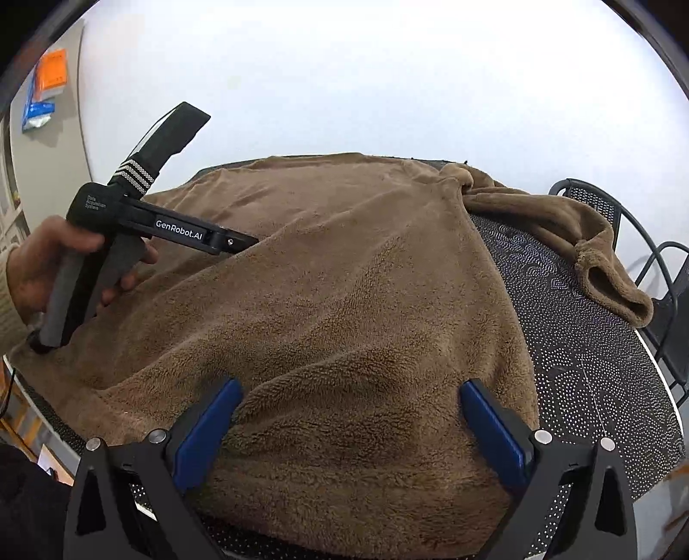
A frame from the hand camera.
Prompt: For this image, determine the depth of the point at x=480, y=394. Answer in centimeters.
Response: roughly 9.2 cm

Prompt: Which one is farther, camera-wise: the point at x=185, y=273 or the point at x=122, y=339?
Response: the point at x=185, y=273

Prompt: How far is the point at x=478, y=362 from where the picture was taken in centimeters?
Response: roughly 12.1 cm

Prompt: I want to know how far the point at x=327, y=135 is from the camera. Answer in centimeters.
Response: roughly 66.0 cm

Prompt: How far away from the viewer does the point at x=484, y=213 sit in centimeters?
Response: roughly 31.5 cm

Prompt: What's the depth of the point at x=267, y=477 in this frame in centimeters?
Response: roughly 8.1 cm

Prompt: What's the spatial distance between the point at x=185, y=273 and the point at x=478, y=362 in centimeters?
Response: roughly 21.1 cm

